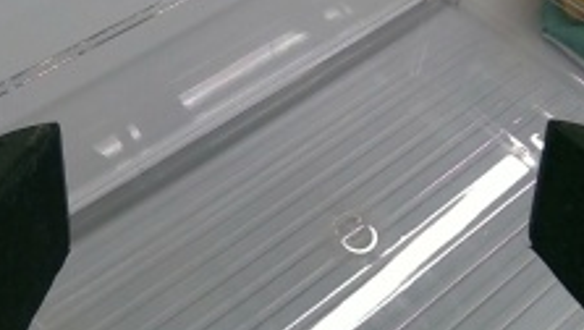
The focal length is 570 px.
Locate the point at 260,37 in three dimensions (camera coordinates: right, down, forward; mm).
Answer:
(-16, -63, 277)

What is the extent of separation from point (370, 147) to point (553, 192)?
14.6 centimetres

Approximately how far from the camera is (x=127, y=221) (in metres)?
0.227

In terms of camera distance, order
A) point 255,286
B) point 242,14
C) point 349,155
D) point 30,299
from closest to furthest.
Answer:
point 30,299
point 255,286
point 349,155
point 242,14

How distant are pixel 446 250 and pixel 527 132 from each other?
66 millimetres

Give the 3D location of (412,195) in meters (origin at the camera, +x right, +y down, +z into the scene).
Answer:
(0.047, 0.011, 0.231)

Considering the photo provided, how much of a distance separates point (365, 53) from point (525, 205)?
0.096m

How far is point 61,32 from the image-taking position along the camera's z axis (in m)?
0.282

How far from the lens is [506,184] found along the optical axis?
233mm

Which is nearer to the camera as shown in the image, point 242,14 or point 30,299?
point 30,299

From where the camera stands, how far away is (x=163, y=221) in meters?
0.226

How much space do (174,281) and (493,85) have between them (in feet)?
0.530

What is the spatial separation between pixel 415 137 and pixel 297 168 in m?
0.052

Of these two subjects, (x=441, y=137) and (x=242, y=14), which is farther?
(x=242, y=14)

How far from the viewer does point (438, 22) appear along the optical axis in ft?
0.919

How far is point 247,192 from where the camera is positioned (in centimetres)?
23.2

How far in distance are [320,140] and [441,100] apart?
5.7cm

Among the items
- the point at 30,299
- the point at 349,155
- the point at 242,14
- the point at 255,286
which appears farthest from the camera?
the point at 242,14

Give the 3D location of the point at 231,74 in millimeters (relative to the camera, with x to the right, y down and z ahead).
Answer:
(-29, -43, 265)

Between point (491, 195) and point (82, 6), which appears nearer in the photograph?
point (491, 195)

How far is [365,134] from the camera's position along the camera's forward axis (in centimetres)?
24.6

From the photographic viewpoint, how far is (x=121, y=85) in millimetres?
263

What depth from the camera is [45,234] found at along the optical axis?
8.7 centimetres
